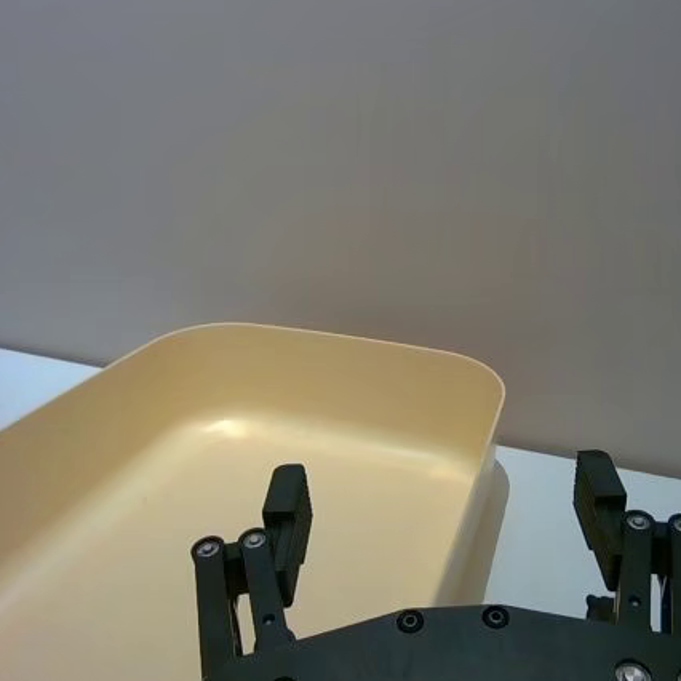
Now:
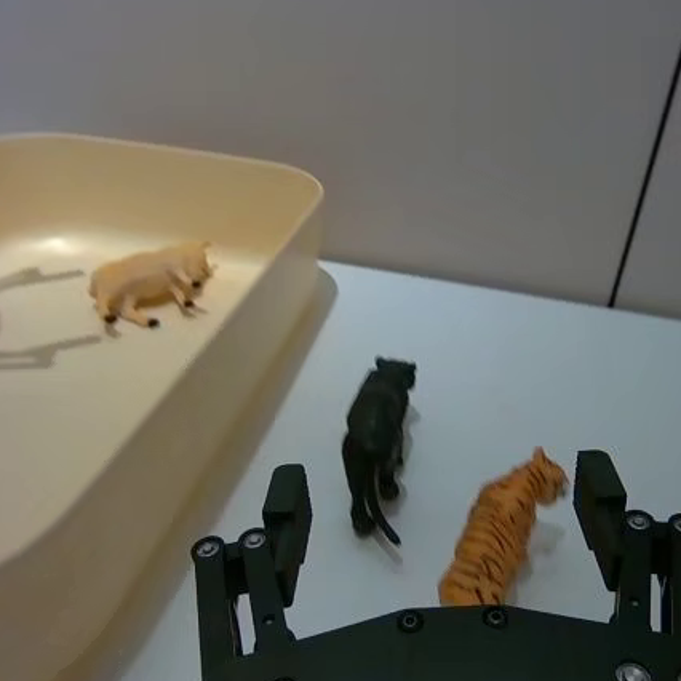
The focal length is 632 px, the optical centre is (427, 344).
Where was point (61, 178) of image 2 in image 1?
[236, 361]
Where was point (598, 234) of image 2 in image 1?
out of view
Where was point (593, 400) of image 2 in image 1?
out of view
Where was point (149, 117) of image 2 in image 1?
[320, 301]
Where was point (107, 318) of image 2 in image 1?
hidden
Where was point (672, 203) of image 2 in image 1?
out of view
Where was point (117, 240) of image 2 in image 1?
[282, 420]
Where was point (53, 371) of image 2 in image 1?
hidden
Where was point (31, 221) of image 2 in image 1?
[204, 402]
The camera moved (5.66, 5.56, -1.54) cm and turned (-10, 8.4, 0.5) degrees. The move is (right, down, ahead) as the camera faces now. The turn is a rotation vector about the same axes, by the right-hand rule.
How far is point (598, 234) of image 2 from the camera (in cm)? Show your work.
Match in image 1: out of view, so can't triangulate
Depth ≈ 44.6 cm
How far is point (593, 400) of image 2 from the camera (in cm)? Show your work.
Match in image 1: out of view, so can't triangulate
Depth ≈ 38.7 cm
